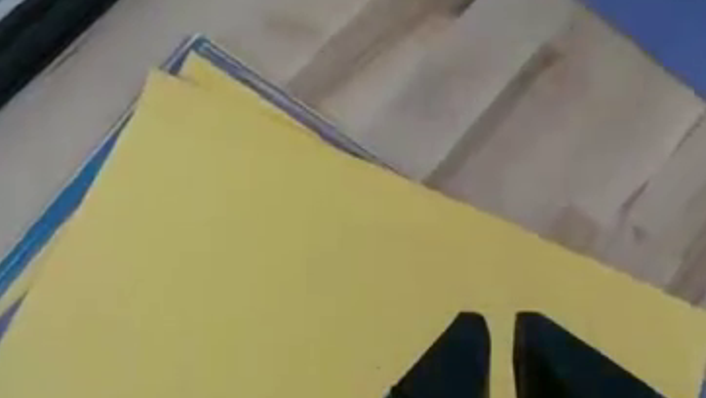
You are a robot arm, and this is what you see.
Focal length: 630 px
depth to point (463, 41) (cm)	35
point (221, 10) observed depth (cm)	36
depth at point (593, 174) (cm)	32
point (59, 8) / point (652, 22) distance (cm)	32
